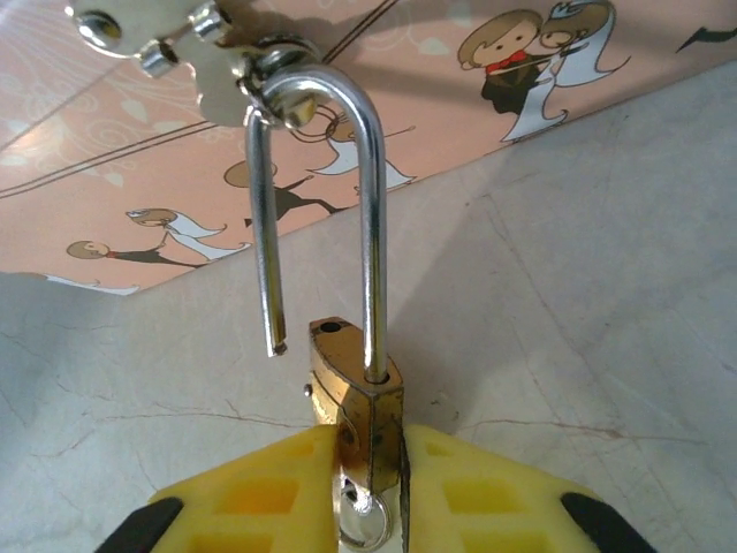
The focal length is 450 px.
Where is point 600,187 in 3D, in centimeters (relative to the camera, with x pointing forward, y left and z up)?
(9.8, -5.2, 2.0)

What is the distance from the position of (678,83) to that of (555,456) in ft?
0.270

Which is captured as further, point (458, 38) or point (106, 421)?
point (106, 421)

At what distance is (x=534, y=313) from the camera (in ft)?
0.324

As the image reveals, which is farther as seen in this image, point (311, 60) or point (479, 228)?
point (479, 228)

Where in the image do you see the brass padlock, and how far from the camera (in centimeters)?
[355,406], 8.6 centimeters

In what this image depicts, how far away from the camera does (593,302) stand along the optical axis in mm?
94

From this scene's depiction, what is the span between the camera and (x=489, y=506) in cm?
7.1

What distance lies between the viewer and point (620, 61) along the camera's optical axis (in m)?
0.088

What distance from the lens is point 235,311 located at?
0.463 ft

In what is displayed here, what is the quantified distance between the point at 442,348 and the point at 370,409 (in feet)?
0.101

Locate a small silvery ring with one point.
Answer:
(369,525)

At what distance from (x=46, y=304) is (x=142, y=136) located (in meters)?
0.145

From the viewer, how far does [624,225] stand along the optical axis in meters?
0.094

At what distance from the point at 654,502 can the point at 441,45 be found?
0.299 ft

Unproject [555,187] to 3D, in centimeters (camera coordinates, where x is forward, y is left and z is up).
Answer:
(10.3, -4.4, 2.1)

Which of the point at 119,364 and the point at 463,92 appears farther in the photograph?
the point at 119,364

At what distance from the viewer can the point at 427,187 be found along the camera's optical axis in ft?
0.387

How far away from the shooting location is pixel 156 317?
15.9 cm
